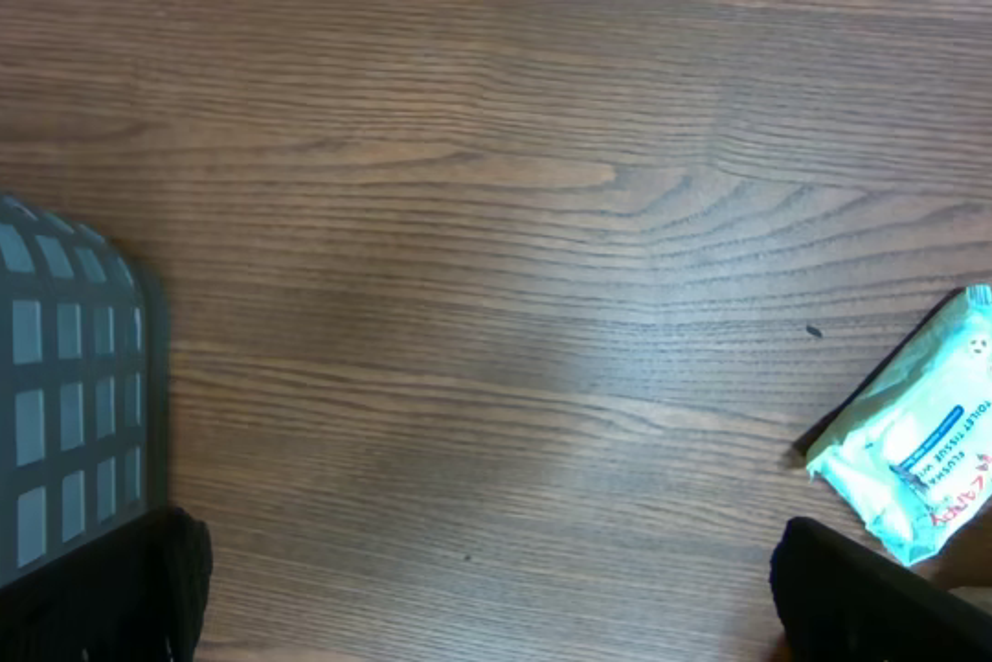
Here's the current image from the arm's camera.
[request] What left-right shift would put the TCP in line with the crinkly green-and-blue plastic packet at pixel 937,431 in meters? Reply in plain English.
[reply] The horizontal offset in the image from the tool tip to the crinkly green-and-blue plastic packet at pixel 937,431 is 0.215 metres right.
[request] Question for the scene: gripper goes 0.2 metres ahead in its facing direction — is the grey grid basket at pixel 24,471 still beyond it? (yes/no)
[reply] no
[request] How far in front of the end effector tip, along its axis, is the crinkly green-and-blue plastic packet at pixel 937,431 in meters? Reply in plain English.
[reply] Counting only the direction the gripper points, the crinkly green-and-blue plastic packet at pixel 937,431 is ahead of the jaw tips by 0.160 metres.
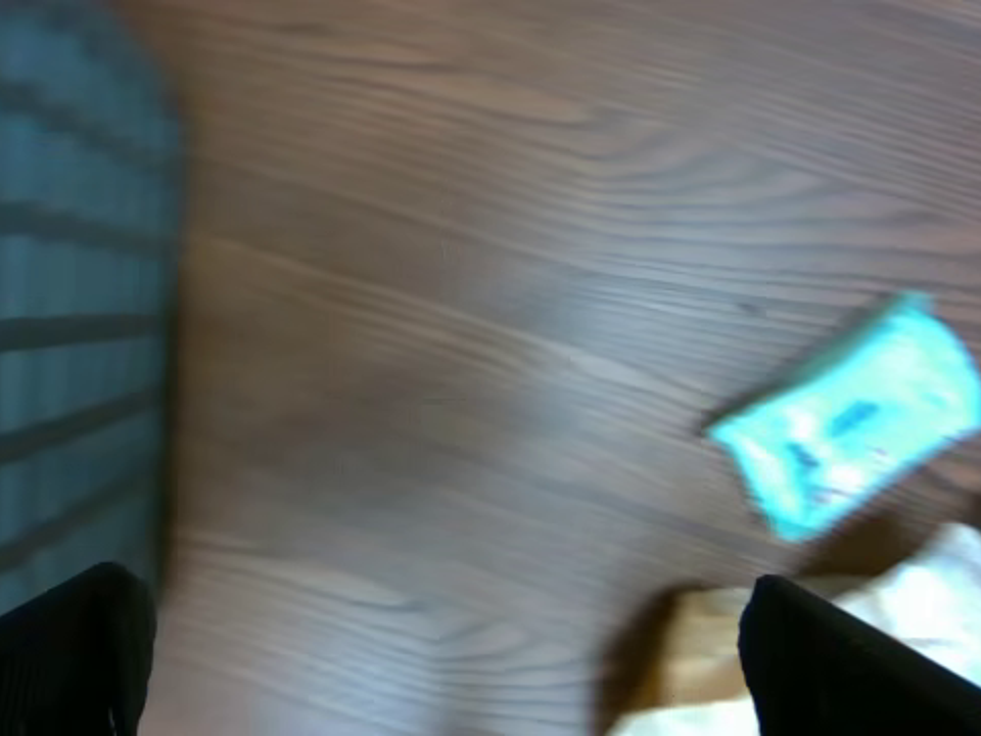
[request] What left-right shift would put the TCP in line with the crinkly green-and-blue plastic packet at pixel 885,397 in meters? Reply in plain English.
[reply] The horizontal offset in the image from the tool tip to the crinkly green-and-blue plastic packet at pixel 885,397 is 0.221 metres right.
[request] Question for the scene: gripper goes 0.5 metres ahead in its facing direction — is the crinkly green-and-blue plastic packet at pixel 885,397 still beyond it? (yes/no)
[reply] no
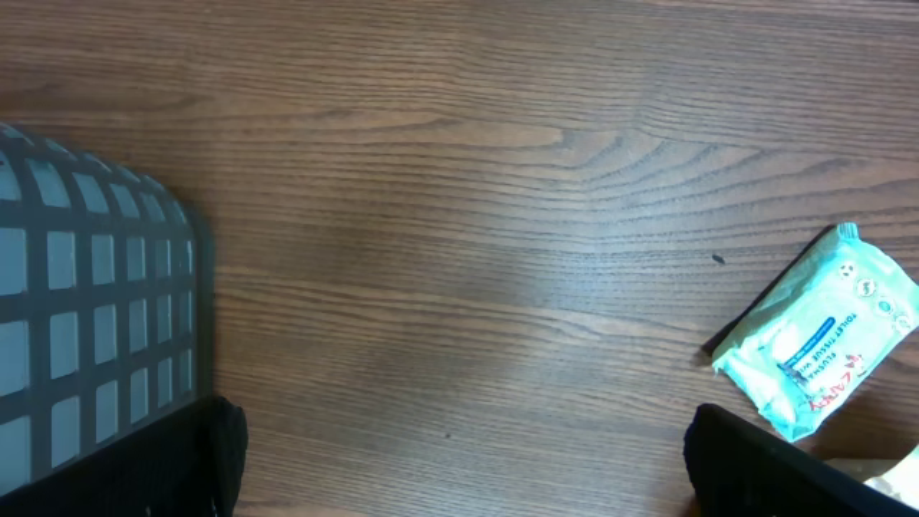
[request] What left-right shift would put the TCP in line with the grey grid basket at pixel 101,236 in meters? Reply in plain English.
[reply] The horizontal offset in the image from the tool tip to the grey grid basket at pixel 101,236 is 0.167 metres left.
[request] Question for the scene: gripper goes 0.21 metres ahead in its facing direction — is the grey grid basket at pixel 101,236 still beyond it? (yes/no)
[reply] no
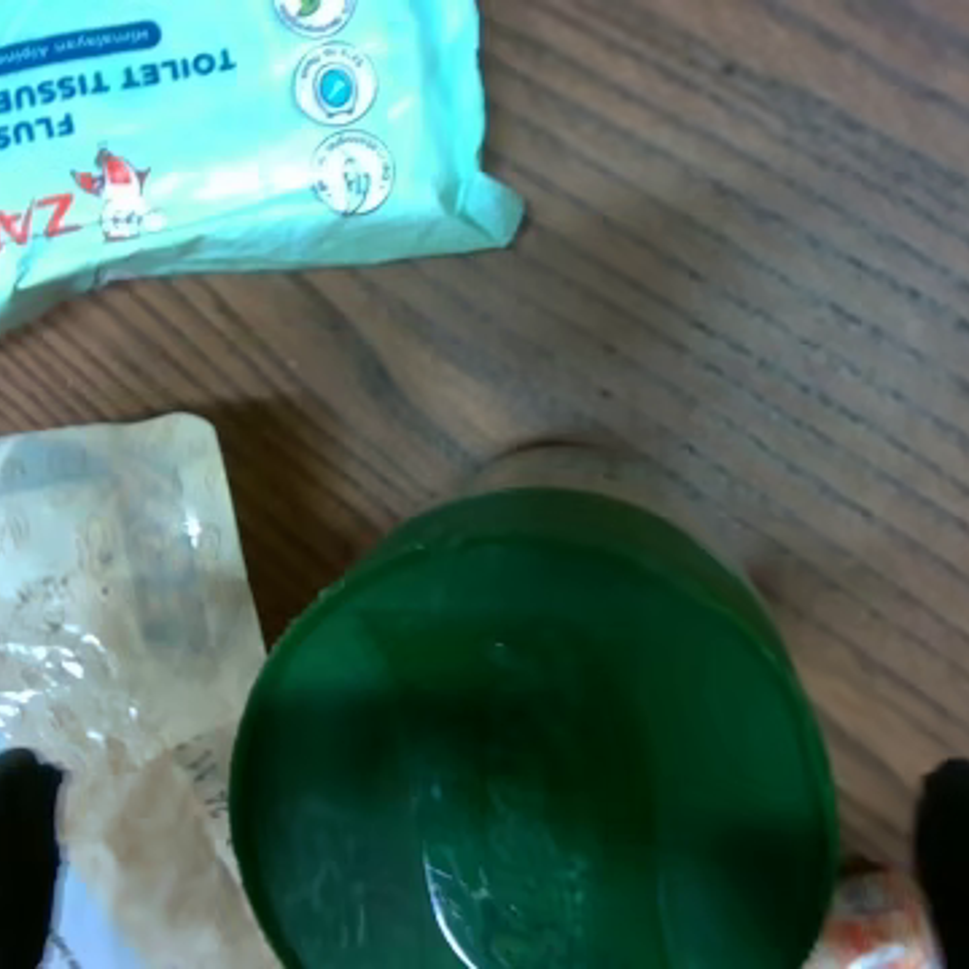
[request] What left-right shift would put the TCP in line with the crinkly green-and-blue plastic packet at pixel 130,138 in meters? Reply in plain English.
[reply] The horizontal offset in the image from the tool tip to the crinkly green-and-blue plastic packet at pixel 130,138 is 0.064 metres left.
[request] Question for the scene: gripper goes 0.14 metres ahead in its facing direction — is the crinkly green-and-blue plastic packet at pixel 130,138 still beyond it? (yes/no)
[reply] no
